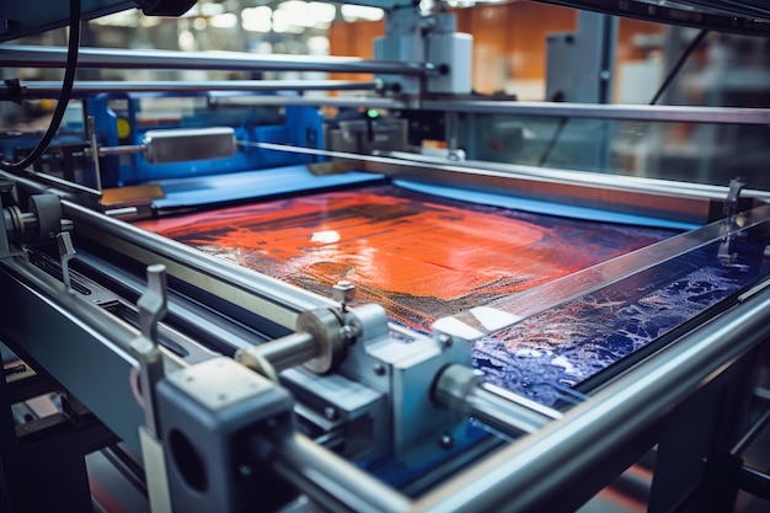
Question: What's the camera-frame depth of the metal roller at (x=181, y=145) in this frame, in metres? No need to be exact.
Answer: 2.07 metres

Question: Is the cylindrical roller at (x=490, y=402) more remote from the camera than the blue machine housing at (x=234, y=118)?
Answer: No

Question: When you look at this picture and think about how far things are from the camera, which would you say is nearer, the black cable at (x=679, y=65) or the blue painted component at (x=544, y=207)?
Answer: The blue painted component

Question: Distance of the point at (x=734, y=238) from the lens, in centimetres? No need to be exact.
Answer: 159 centimetres

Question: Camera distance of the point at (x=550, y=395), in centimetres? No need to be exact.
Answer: 121 centimetres

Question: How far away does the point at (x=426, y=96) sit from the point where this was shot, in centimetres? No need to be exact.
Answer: 274 centimetres

